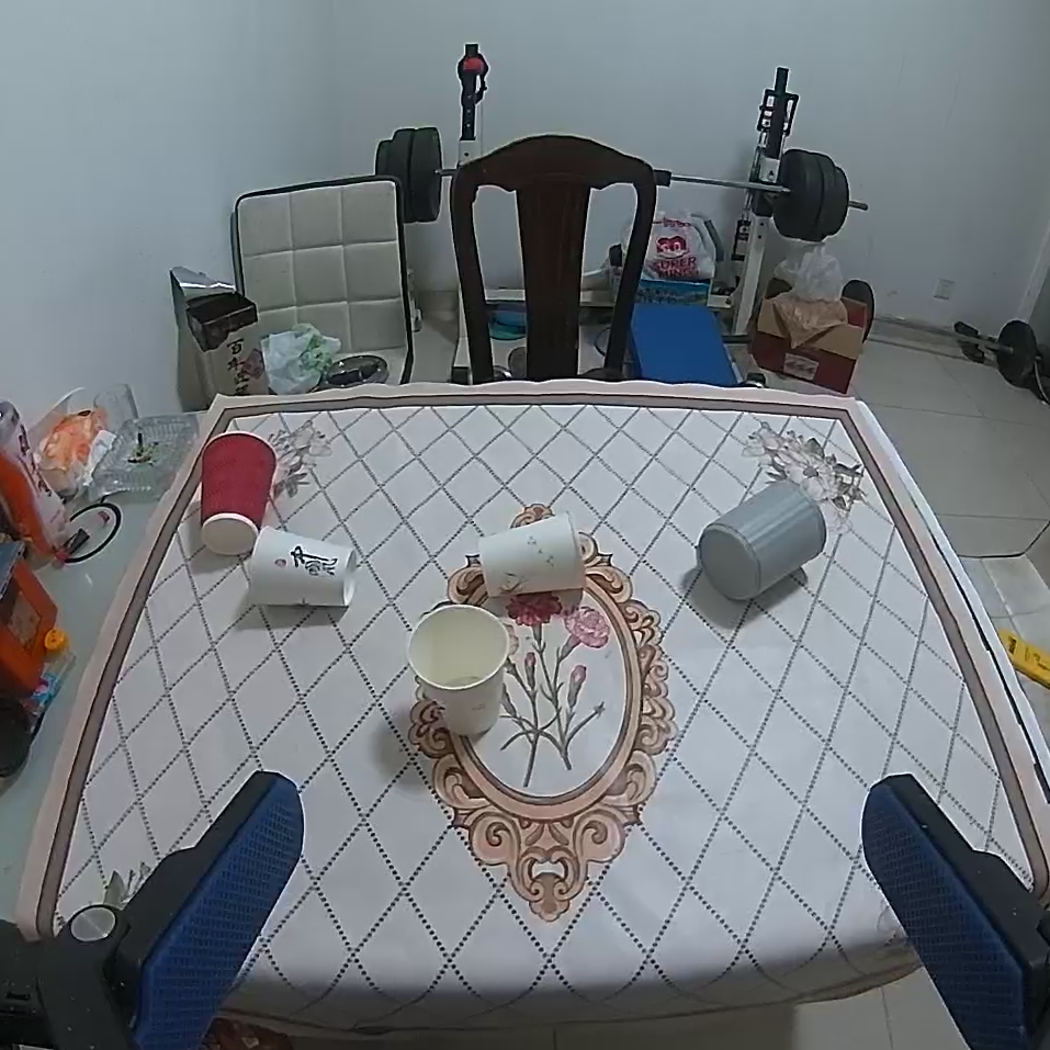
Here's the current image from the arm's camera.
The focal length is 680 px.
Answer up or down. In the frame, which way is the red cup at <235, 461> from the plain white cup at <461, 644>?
up

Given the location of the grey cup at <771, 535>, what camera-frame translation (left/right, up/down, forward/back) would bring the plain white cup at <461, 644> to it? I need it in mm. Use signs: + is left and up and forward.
(-263, 89, 94)

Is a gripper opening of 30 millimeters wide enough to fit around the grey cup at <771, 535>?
no

